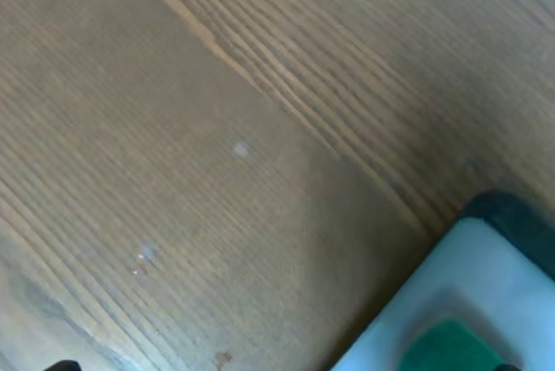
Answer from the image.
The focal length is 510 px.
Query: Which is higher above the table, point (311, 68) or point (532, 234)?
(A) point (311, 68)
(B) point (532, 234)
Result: (B) point (532, 234)
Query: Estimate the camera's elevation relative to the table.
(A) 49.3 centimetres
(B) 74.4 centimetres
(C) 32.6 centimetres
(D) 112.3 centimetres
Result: (C) 32.6 centimetres
